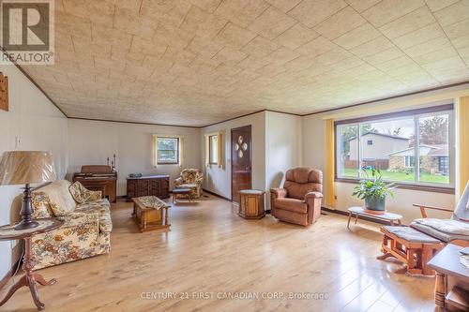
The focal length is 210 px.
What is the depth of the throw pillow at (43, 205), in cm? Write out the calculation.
Opposite edges: (41, 191), (41, 218)
True span ~ 31.9 cm
Span in pixels = 218 - 191 = 27 px
Depth = focal length * true span / span in pixels = 210 * 31.9 / 27 = 248.1 cm
